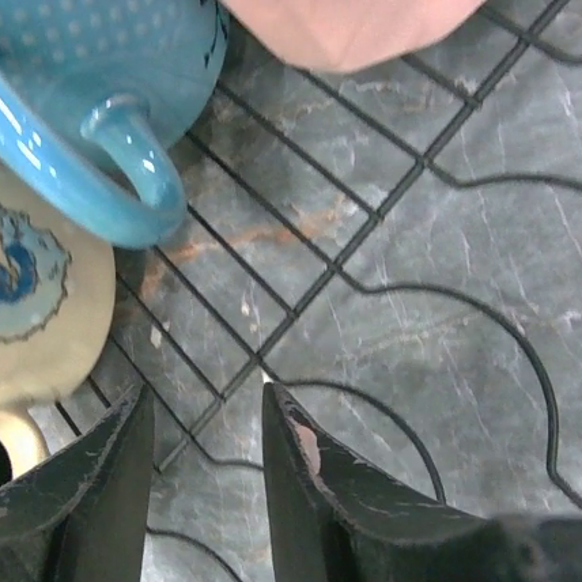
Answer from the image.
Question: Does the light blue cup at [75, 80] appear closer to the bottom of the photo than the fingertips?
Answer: no

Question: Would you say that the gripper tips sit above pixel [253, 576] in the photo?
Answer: yes

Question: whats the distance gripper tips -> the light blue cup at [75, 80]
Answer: approximately 8.8 cm

